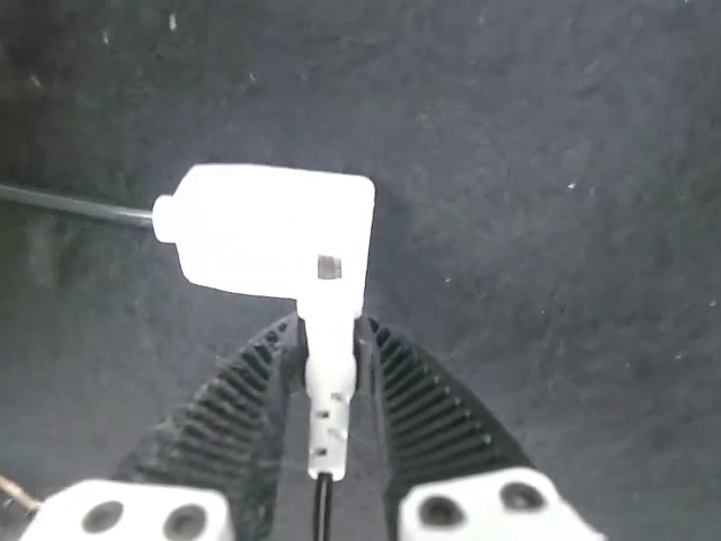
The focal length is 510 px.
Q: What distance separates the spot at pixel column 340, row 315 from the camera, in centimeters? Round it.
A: about 12 cm
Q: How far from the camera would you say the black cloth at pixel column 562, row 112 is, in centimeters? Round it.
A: about 12 cm
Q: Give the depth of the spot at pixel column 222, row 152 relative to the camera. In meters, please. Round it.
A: about 0.13 m
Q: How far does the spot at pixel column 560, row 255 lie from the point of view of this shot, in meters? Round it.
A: about 0.14 m
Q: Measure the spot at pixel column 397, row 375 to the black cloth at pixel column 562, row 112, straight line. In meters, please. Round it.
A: about 0.07 m
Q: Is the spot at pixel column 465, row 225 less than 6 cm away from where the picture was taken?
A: no
